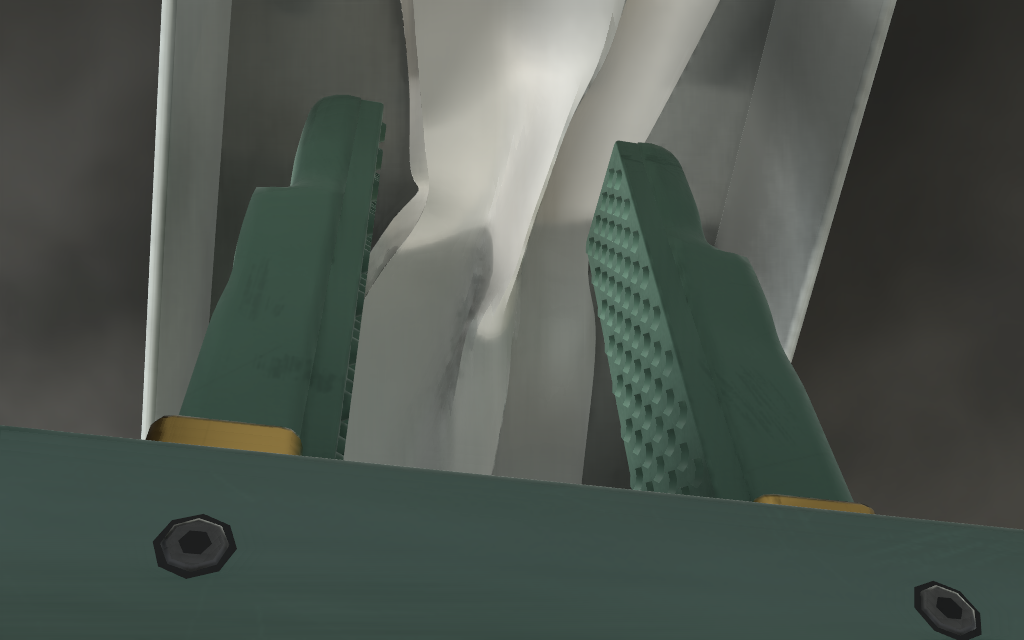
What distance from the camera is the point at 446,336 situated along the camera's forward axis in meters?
0.179

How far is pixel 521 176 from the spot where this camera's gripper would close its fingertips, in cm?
1.2

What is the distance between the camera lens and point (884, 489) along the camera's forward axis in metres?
0.209

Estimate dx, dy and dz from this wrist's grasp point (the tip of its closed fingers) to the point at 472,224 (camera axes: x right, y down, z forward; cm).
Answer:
(-0.4, 0.6, 1.9)

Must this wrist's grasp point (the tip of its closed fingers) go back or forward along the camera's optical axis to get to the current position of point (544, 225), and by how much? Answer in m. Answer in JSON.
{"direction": "forward", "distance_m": 0.023}

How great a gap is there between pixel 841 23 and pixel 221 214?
10.6cm

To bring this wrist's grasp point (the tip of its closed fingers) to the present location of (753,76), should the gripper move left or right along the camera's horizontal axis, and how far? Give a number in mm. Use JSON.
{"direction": "right", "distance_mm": 46}

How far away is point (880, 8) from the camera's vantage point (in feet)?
0.421

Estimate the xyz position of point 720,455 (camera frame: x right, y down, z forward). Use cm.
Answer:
(2.1, 1.3, 9.4)

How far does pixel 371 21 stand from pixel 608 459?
9.5 centimetres

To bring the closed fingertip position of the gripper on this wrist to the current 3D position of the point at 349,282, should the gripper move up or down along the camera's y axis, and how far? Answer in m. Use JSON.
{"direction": "down", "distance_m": 0.018}

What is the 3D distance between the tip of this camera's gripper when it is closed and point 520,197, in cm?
1.2

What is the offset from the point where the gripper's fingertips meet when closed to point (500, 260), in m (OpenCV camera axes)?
(0.001, 0.012, 0.016)

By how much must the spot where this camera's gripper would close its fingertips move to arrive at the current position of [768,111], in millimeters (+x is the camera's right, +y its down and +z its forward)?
(47, -13, 11)

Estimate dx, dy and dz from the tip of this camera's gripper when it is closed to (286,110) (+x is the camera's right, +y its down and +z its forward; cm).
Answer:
(-3.5, -1.3, 1.3)

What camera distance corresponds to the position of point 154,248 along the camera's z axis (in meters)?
0.129

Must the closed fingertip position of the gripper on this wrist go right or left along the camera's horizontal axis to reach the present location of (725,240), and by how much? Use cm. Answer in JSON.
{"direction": "right", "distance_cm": 4.2}

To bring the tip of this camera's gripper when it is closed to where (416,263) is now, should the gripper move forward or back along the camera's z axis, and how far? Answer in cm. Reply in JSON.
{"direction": "forward", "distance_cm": 2.0}

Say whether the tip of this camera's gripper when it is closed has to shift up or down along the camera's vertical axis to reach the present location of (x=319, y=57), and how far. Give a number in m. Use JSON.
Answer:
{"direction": "up", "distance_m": 0.022}
